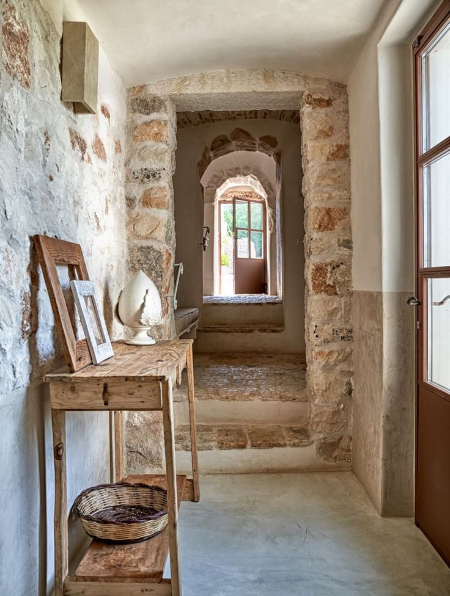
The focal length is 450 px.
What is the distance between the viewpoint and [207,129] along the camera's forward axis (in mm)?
4309

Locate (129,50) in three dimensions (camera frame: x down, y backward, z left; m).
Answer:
(-1.19, -2.17, 0.46)

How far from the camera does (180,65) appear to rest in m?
2.39

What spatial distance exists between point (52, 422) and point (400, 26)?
1.97 meters

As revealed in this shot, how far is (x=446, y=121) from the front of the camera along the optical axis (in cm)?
163

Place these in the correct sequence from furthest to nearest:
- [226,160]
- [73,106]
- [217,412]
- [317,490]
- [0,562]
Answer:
[226,160] > [217,412] > [317,490] > [73,106] > [0,562]

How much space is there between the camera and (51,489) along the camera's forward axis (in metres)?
1.49

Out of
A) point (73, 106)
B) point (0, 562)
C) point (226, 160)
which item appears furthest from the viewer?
point (226, 160)

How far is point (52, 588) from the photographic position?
149 cm

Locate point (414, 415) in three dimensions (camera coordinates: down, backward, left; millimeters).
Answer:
(508, -1952, -819)

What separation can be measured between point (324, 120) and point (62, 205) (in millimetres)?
1573

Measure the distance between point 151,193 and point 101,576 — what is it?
6.11 ft

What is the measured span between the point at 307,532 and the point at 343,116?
210 cm

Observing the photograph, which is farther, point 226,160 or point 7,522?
point 226,160

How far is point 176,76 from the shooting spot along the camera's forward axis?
2.53 m

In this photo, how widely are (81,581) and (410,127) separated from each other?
2.11 meters

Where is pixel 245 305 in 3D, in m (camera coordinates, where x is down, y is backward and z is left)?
(0.08, -4.88, -0.22)

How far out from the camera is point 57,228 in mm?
1599

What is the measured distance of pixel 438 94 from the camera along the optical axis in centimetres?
171

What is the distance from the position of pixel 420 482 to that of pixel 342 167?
1.63 metres

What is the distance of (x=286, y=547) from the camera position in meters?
1.79

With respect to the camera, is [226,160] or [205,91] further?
[226,160]

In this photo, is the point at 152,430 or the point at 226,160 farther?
the point at 226,160
